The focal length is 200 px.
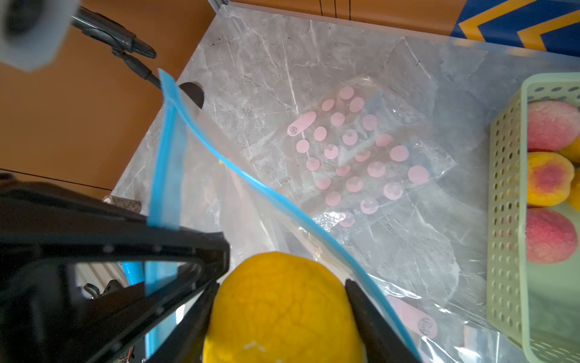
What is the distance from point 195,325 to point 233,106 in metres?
0.477

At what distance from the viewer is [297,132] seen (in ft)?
1.358

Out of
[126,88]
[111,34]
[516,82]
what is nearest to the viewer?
[516,82]

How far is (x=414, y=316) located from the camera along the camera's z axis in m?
0.288

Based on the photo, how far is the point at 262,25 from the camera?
0.526 meters

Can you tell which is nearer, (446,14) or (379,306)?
(379,306)

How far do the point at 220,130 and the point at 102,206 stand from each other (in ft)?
1.396

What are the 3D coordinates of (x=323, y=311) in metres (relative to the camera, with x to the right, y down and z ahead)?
(0.014, 0.042, 0.069)

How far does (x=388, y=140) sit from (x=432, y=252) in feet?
0.575

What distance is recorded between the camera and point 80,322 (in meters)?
0.080

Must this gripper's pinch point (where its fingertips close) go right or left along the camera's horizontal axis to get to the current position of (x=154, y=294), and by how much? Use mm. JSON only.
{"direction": "left", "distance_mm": 54}

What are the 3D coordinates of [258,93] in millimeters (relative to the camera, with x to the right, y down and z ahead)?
(-59, -183, 476)

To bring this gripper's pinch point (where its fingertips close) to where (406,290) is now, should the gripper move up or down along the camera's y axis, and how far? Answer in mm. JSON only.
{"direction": "down", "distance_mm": 104}

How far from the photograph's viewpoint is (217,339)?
6.8cm

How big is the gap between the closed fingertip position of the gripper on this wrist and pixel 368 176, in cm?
27.9

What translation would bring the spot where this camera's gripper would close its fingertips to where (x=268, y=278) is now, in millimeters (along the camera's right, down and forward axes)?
(-6, -16, -20)

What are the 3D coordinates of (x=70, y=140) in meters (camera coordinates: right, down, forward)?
(-0.503, -0.081, 0.479)

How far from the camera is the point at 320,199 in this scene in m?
0.369

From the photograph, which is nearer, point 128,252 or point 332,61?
point 128,252

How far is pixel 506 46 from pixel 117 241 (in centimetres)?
55.6

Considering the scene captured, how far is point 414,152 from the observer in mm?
314

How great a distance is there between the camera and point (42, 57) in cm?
6.5

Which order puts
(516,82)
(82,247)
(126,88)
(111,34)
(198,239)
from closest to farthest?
1. (82,247)
2. (198,239)
3. (516,82)
4. (111,34)
5. (126,88)

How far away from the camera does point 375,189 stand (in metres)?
0.322

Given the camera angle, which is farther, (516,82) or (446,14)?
(446,14)

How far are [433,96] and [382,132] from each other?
10.1 cm

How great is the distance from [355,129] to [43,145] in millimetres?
663
